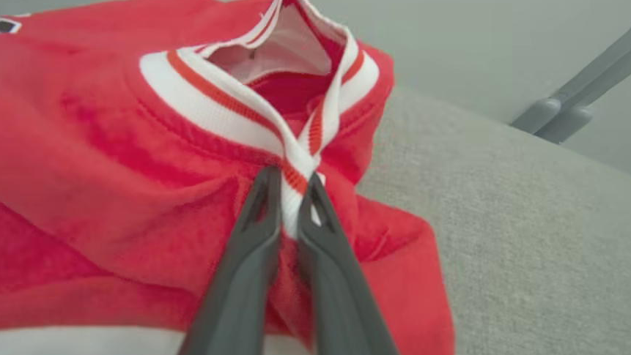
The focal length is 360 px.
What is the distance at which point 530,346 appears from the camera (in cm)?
16.0

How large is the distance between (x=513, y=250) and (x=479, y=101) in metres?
0.439

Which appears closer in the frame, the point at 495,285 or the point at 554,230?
the point at 495,285

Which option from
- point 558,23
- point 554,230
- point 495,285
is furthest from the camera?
point 558,23

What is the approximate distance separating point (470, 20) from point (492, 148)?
1.011ft

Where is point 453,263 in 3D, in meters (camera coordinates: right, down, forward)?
(0.062, 0.038, 0.169)

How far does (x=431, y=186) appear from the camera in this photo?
192mm

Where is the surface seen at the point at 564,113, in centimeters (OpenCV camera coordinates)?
(38.3, -9.9, 57.9)

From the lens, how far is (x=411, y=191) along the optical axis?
0.607 ft

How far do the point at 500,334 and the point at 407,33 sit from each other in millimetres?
421

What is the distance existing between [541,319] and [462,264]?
0.041 m

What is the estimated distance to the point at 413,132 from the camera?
0.703ft

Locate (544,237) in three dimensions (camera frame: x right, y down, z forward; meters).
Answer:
(0.120, 0.031, 0.200)

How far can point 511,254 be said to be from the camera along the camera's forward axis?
185 millimetres

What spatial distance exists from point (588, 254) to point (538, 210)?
0.107 feet

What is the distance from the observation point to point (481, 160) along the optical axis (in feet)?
0.723

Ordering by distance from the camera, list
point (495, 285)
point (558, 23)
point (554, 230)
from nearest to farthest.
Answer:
point (495, 285), point (554, 230), point (558, 23)

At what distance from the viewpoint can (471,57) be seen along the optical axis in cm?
50.9

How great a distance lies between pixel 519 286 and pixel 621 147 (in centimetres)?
62.3

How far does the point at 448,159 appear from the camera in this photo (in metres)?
0.210

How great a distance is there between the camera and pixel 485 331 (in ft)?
0.513
